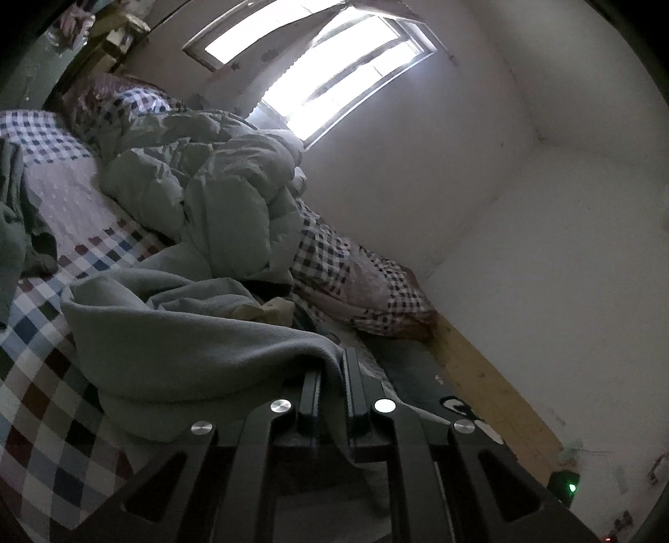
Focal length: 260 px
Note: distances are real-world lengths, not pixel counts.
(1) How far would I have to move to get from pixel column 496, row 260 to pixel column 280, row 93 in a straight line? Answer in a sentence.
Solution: The straight-line distance between pixel column 496, row 260 and pixel column 280, row 93 is 161.3 cm.
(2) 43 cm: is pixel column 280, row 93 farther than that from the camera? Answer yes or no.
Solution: yes
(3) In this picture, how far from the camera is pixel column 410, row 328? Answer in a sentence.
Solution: Measured from the camera, pixel column 410, row 328 is 120.9 cm away.
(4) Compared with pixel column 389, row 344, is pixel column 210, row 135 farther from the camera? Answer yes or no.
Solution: no
